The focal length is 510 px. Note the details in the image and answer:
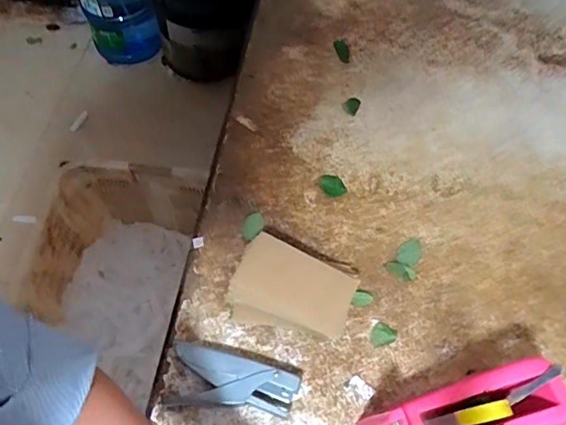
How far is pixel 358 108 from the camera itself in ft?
2.61

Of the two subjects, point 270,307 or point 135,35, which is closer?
point 270,307

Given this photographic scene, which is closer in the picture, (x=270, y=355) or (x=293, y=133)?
(x=270, y=355)

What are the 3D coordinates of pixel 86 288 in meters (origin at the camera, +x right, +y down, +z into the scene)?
(-0.504, 0.194, 1.293)

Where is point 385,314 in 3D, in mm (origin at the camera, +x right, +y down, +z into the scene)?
(130, 129, 651)

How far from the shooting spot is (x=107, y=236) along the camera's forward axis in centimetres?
138.3

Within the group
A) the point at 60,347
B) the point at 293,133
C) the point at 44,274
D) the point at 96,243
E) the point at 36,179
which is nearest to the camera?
the point at 60,347

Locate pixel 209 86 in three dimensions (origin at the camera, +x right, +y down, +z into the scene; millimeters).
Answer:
(-249, -427, 1714)

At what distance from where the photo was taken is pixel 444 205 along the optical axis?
2.380ft

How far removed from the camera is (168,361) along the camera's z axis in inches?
23.63

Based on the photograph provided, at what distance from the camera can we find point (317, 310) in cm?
63.3

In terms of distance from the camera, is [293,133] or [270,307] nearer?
[270,307]

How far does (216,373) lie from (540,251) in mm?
462

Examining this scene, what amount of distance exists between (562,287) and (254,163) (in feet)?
1.46

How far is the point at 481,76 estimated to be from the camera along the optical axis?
859 millimetres

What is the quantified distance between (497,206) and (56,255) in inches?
39.98

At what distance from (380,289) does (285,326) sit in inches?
5.25

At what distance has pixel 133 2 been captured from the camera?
1.79 m

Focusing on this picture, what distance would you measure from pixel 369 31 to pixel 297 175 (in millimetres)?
343

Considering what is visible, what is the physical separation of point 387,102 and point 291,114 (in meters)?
0.15

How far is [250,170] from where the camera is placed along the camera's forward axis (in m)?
0.73

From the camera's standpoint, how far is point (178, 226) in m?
1.44

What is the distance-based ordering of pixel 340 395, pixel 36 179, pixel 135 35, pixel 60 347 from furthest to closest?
pixel 135 35
pixel 36 179
pixel 340 395
pixel 60 347
